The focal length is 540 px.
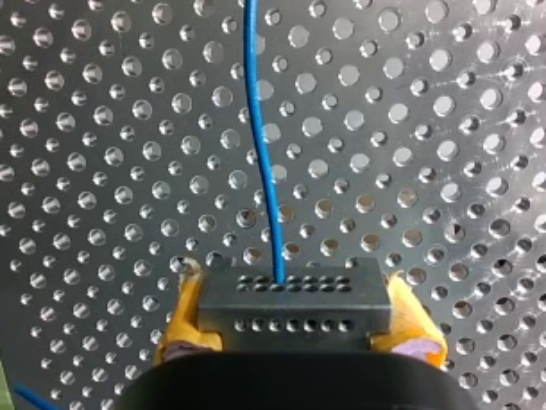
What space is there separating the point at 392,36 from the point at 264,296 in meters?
0.163

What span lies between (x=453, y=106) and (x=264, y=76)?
0.286 ft

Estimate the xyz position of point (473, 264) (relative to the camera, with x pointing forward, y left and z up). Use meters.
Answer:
(0.260, -0.098, -0.029)

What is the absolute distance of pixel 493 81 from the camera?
0.781ft

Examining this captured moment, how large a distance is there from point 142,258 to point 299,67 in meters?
0.127

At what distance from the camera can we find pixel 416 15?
0.773ft

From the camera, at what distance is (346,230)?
0.873 feet

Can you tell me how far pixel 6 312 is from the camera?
30.5 cm

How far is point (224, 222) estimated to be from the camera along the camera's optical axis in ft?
0.895

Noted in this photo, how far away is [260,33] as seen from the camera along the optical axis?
9.71 inches

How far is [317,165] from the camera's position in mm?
259

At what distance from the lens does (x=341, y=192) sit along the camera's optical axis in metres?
0.261

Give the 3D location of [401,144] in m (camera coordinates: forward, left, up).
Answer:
(0.251, -0.060, 0.028)

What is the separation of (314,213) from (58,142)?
133 millimetres

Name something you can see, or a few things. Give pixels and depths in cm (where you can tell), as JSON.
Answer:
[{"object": "grey connector block", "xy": [292, 298], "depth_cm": 11.6}, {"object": "blue cable", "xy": [262, 154]}]

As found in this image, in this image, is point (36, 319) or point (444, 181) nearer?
point (444, 181)

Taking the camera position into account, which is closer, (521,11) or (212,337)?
(212,337)
